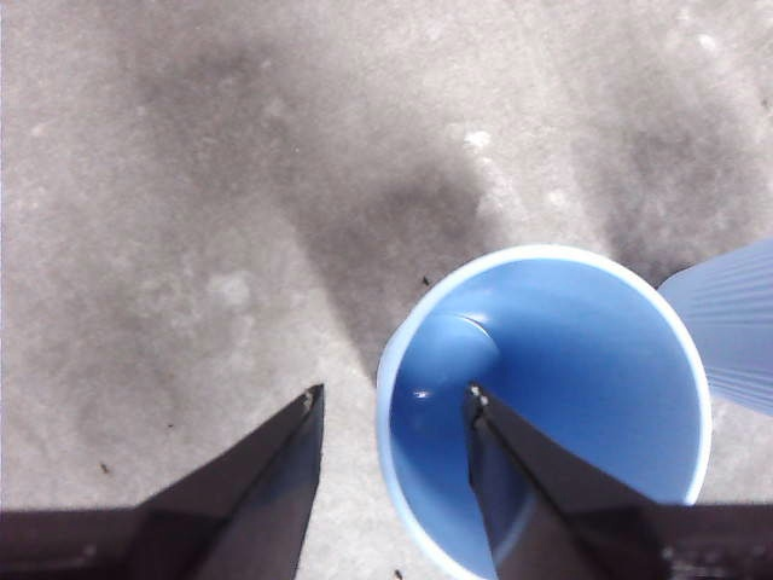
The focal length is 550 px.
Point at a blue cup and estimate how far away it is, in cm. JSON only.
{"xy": [553, 326], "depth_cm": 18.3}
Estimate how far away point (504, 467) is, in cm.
10.0
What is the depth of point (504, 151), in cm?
24.8
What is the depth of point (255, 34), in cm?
23.5
